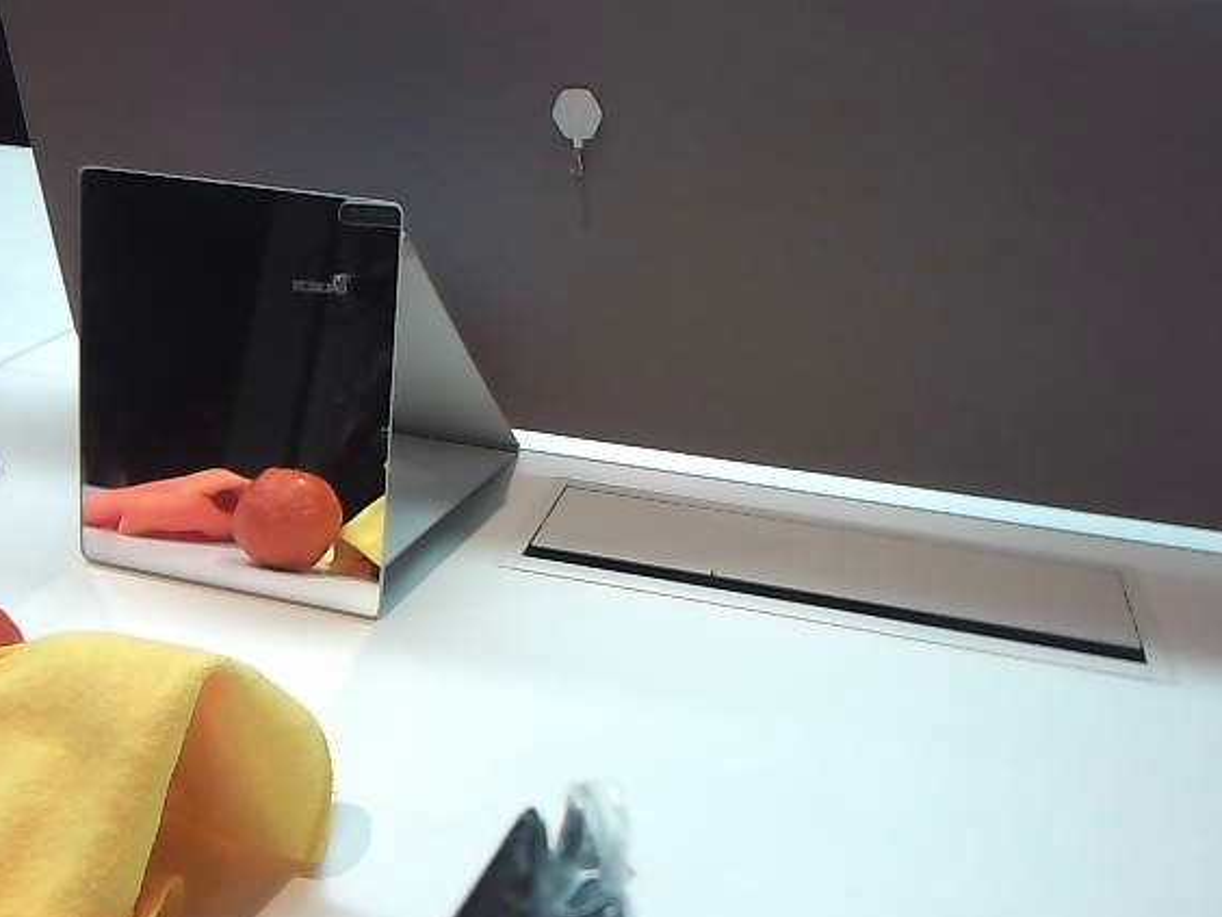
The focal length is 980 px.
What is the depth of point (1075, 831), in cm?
44.5
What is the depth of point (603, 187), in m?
0.64
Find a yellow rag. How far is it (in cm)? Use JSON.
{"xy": [109, 755], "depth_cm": 33.9}
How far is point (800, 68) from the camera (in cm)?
57.6
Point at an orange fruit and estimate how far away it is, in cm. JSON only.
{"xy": [287, 517], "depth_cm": 55.7}
